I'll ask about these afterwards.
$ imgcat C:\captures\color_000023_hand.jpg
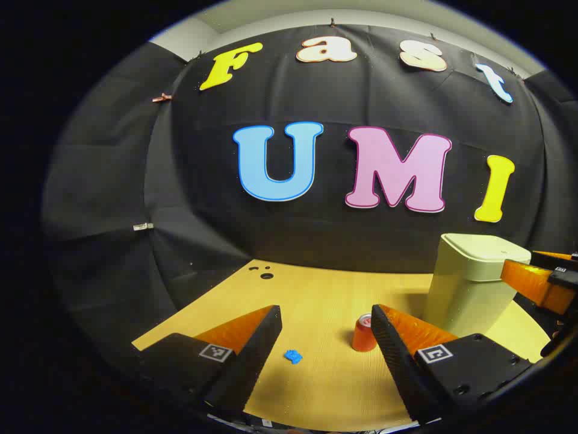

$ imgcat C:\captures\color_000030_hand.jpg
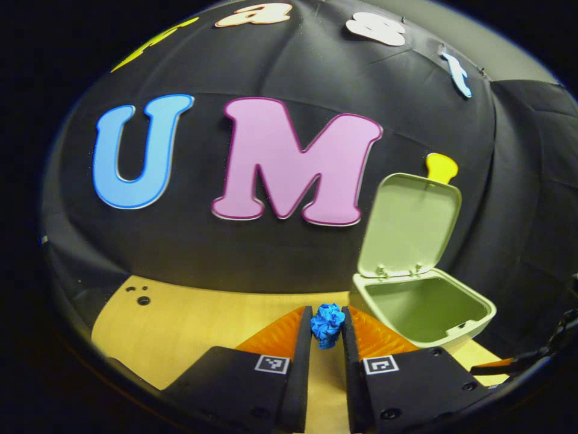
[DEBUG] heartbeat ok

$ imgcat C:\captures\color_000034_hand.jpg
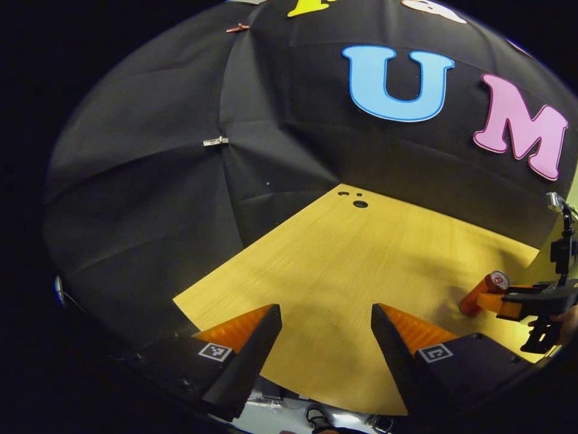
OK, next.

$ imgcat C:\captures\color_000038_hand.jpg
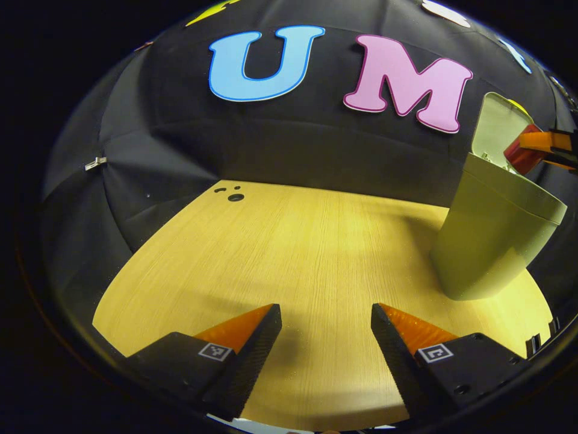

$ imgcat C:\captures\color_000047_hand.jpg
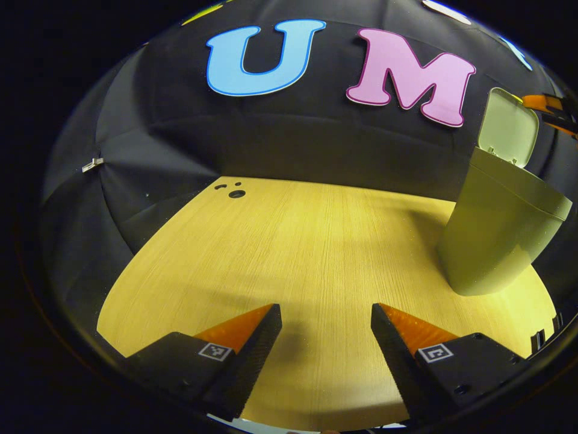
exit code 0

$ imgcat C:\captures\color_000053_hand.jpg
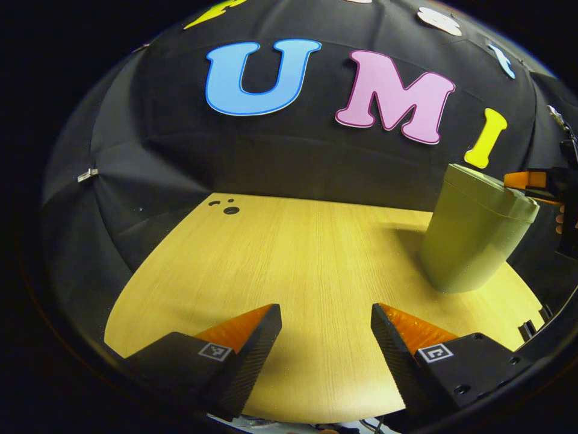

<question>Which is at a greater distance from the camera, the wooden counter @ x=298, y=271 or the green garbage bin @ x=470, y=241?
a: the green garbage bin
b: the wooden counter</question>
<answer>b</answer>
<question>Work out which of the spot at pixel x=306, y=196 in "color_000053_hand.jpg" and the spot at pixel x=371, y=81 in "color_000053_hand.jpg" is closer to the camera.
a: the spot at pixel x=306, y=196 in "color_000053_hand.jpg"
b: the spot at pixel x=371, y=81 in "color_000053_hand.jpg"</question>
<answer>b</answer>
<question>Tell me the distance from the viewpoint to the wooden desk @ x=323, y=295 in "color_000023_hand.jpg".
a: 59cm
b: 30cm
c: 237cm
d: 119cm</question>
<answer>a</answer>
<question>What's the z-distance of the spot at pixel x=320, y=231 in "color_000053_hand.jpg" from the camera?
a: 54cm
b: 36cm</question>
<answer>a</answer>
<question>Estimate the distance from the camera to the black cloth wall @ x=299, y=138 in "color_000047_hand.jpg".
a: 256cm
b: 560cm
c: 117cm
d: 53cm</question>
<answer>d</answer>
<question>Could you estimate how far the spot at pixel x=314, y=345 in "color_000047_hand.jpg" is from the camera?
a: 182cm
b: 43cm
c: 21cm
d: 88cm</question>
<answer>c</answer>
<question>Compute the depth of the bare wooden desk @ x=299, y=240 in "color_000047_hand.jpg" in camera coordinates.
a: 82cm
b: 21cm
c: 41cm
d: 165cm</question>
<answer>c</answer>
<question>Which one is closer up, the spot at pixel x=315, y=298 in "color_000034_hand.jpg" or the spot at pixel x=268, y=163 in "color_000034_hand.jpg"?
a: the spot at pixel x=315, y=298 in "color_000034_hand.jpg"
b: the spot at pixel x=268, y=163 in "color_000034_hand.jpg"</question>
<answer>a</answer>
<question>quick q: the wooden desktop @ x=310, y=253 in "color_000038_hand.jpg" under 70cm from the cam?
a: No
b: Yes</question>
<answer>b</answer>
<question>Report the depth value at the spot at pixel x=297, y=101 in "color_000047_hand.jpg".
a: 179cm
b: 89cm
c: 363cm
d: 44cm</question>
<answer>d</answer>
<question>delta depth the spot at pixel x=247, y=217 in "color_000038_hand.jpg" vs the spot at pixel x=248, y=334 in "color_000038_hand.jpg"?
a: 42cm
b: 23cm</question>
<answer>a</answer>
